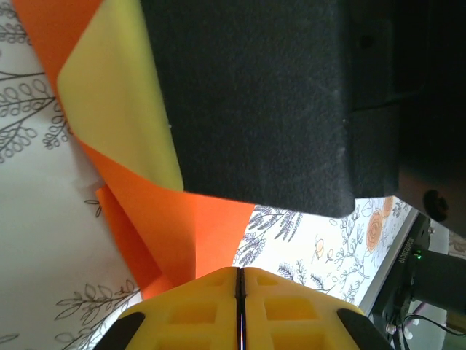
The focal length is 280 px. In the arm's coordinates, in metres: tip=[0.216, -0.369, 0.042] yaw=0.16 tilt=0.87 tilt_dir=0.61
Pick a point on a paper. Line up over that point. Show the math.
Paper: pixel (175, 227)
Spot straight below the gripper: (199, 261)
Error right in the image ~ -0.010 m
Error up in the image ~ 0.016 m
Image right, in the arm's axes = (cos(yaw), sin(yaw)) = (cos(0.16), sin(0.16)) = (0.987, 0.159)
Image up, in the arm's axes = (-sin(yaw), cos(yaw)) = (-0.159, 0.987)
Move = error right * image right + error up * image up = -0.010 * (0.987, 0.159) + 0.016 * (-0.159, 0.987) = (-0.012, 0.014) m
Target = tip + move = (0.216, -0.369) + (-0.012, 0.014) = (0.204, -0.355) m
Length of the move = sqrt((-0.012)**2 + 0.014**2) = 0.018 m
Lined up already (within 0.02 m)? 0.018 < 0.02, so yes
